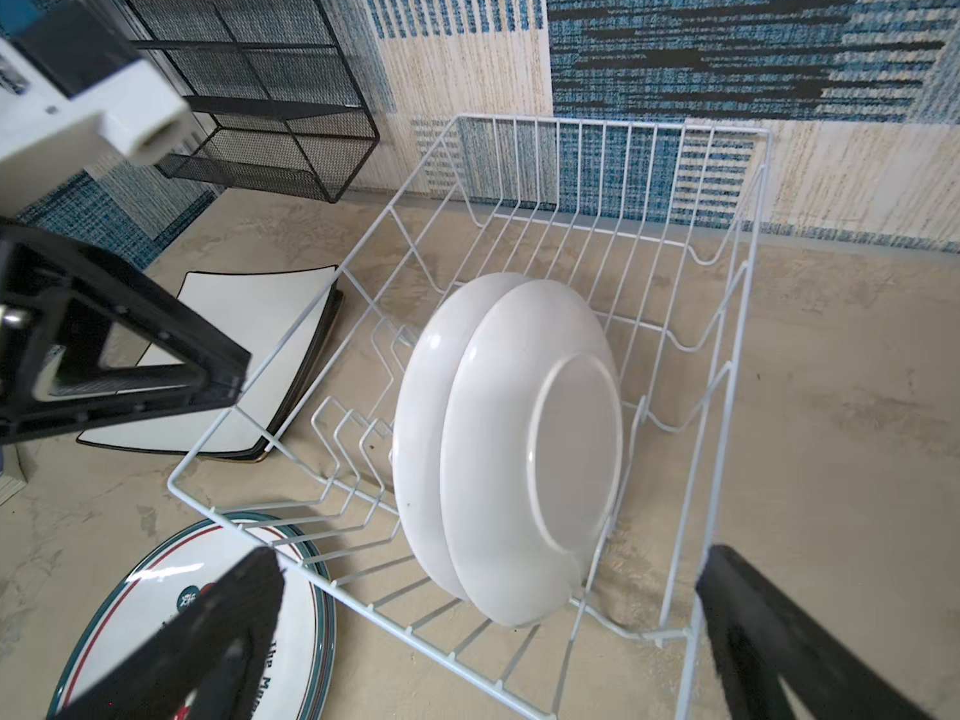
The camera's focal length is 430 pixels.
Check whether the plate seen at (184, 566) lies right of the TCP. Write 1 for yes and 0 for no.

0

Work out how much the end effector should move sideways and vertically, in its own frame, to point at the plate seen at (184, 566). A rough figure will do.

10 in left, 9 in down.

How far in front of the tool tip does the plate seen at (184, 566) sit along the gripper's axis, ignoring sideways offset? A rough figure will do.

Roughly 7 in.

